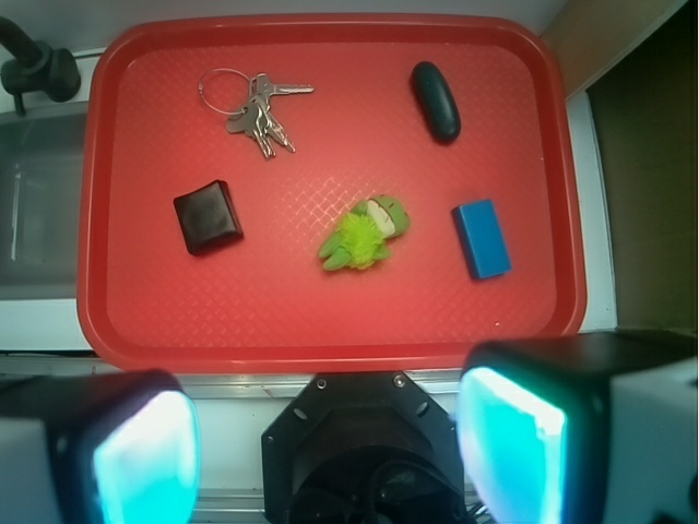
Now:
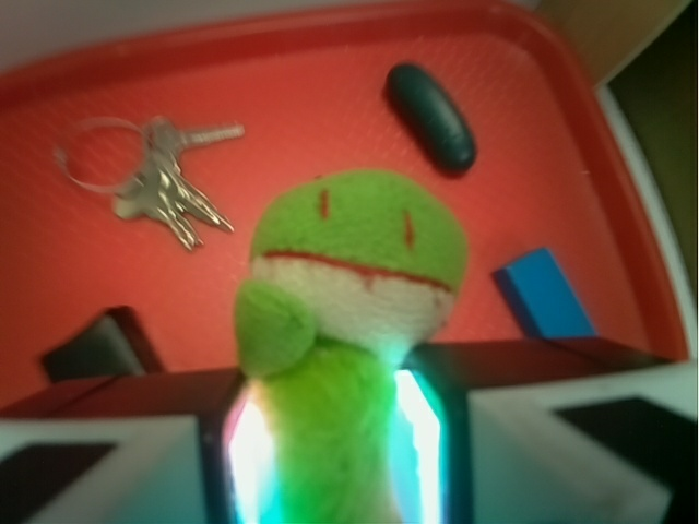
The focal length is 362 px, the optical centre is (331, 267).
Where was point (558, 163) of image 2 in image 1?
[524, 148]
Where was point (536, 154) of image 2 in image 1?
[508, 139]
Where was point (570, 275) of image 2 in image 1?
[508, 225]
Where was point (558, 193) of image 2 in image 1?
[517, 169]
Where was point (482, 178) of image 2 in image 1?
[463, 148]
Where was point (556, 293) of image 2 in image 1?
[488, 229]
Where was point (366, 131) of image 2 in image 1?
[391, 103]
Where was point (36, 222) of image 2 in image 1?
[178, 124]
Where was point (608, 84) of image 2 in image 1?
[585, 98]
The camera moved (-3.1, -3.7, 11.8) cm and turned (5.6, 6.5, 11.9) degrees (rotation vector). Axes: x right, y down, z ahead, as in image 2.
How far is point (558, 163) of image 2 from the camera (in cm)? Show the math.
Match in image 1: (524, 148)
Lens distortion: too large to triangulate
Depth by eye ≈ 21.9 cm
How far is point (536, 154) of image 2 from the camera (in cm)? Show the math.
Match in image 1: (508, 139)
Lens distortion: small
Corrected for the turn = (508, 139) rotated by (-5.6, -6.5, -11.9) degrees = (431, 155)
Disparity in x = 431 - 536 = -105 px
Pixels from centre = 431 - 331 = 100 px
Depth = (focal length × move right - pixels from centre × move ahead) / disparity = (362 × (-3.1) - 100 × 11.8) / (-105) = (-1122.2 - 1180) / (-105) = -2302.2 / (-105) = 21.9 cm
